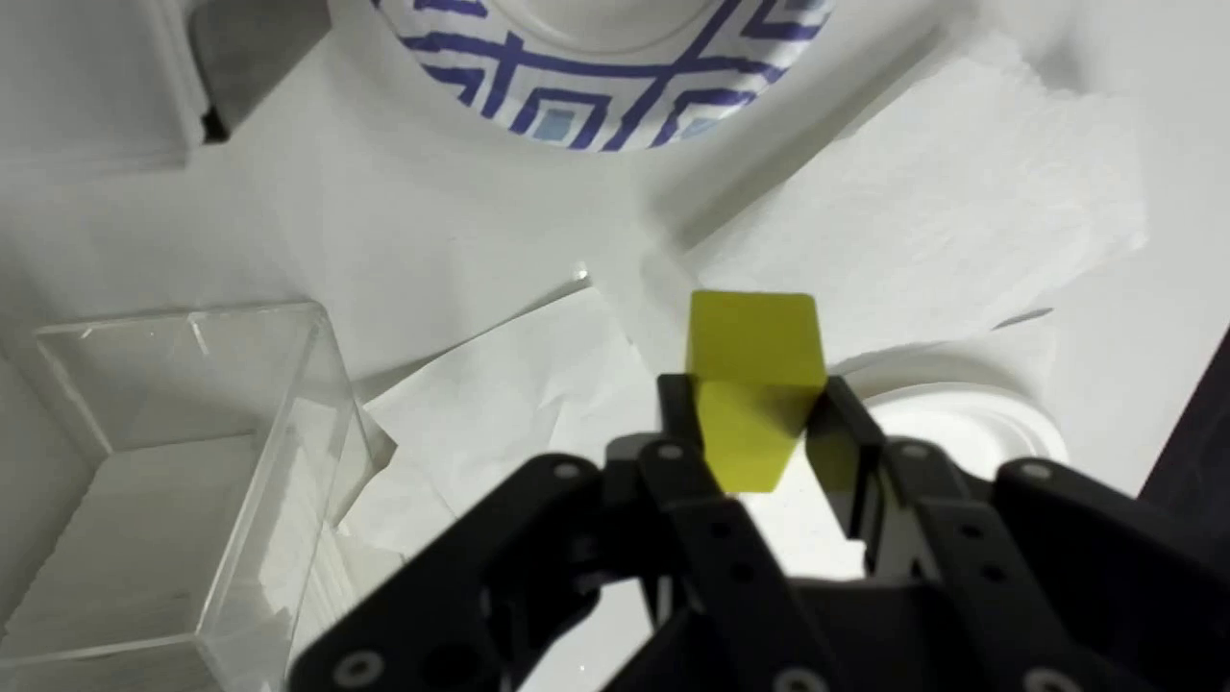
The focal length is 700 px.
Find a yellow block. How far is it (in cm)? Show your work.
Position in the image: (757, 373)
Edge pixels: (694, 391), (822, 391)
Size in pixels = 822 - 694 = 128 px
True size ≈ 2.8 cm
Depth = focal length * true size / size in pixels = 700 * 2.8 / 128 = 15.3 cm
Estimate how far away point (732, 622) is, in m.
0.078
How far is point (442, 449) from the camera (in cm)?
35.1
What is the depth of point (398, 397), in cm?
33.0
